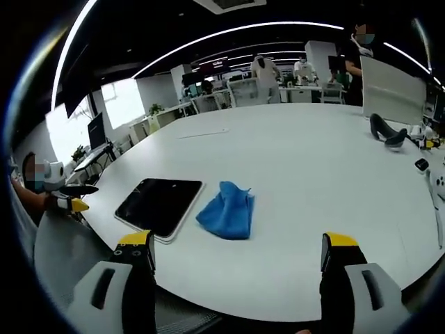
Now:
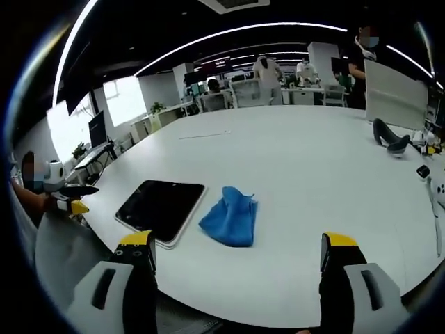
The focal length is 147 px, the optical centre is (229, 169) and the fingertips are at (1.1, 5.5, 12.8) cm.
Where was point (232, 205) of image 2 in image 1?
[229, 199]
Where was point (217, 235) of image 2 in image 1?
[214, 228]
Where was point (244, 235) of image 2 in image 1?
[241, 228]
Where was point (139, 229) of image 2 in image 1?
[138, 226]
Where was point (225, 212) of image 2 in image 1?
[222, 206]
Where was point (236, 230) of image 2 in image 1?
[233, 223]
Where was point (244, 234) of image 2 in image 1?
[241, 226]
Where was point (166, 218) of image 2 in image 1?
[164, 214]
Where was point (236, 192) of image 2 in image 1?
[232, 186]
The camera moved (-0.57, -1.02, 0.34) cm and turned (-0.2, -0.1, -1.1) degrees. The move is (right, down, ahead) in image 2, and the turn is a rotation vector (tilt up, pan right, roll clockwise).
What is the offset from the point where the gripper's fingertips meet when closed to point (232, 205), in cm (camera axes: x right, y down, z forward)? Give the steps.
Same point in image 1: (229, 199)
Lens distortion: small
With the camera's turn undone = (229, 199) rotated by (0.2, 0.1, 1.1) degrees = (229, 198)
Parallax in y = 198 - 205 = -7 px, too small to triangulate
Depth ≈ 24.0 cm
Right of the camera ≈ 0.4 cm
Down from the camera ≈ 6.1 cm
Offset = (right, down, depth) - fingertips = (0.4, 6.1, 24.0) - (1.1, 5.5, 12.8) = (-0.7, 0.6, 11.2) cm
Is that point where the fingertips would close? no
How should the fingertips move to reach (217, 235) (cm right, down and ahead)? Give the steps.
Same point in image 1: (214, 228)
Lens distortion: small
With the camera's turn undone = (214, 228) rotated by (0.2, 0.1, 1.1) degrees = (213, 227)
Parallax in y = 227 - 235 = -8 px, too small to triangulate
Depth ≈ 20.8 cm
Right of the camera ≈ -1.9 cm
Down from the camera ≈ 10.2 cm
Offset = (right, down, depth) - fingertips = (-1.9, 10.2, 20.8) - (1.1, 5.5, 12.8) = (-3.0, 4.7, 8.0) cm
Is that point where the fingertips would close? no
